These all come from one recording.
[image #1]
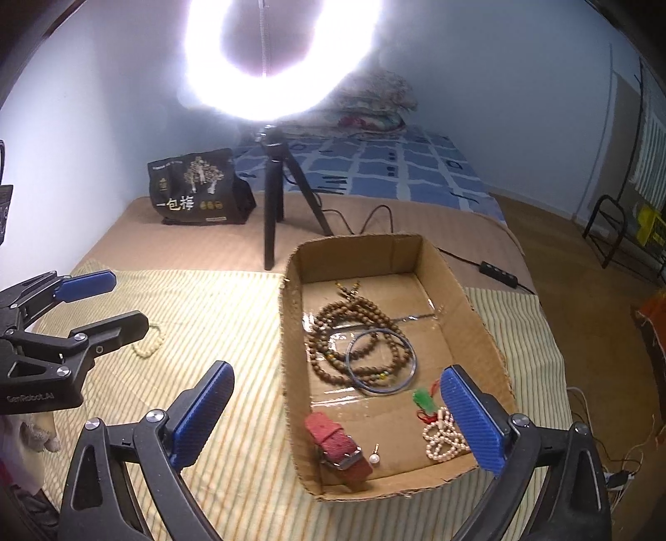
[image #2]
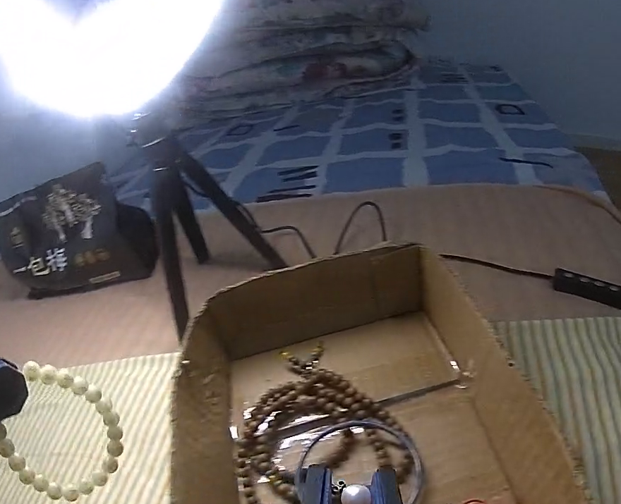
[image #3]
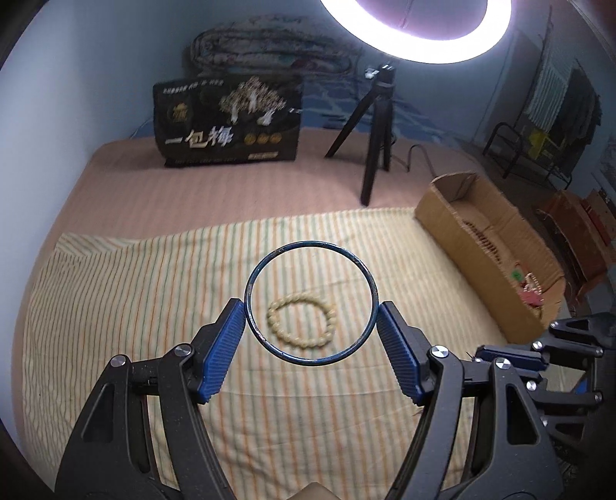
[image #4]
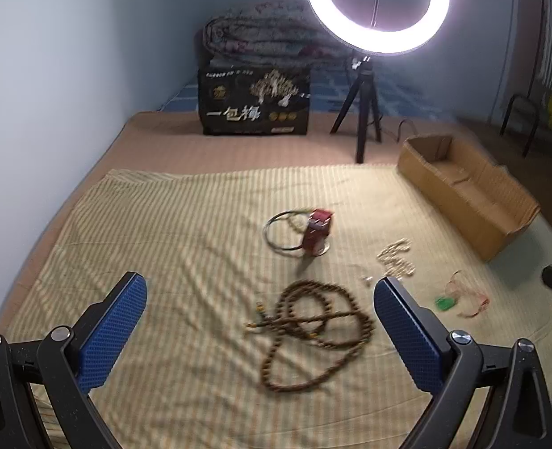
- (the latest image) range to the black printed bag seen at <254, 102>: 0.53 meters
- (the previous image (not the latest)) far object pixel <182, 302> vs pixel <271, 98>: Pixel <271, 98>
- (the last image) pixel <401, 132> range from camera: 0.61 meters
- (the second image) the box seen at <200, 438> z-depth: 0.23 meters
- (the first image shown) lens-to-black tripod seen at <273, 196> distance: 0.33 meters
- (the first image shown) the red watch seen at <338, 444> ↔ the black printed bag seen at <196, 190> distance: 0.48 meters
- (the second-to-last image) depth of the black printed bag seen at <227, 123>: 0.31 meters
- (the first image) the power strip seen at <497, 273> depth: 0.34 meters
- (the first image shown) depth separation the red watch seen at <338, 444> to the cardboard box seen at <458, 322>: 0.10 meters
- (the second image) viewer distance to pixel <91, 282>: 0.49 meters
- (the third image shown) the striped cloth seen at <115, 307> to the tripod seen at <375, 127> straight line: 0.39 meters
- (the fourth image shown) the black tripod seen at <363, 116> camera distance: 0.48 meters
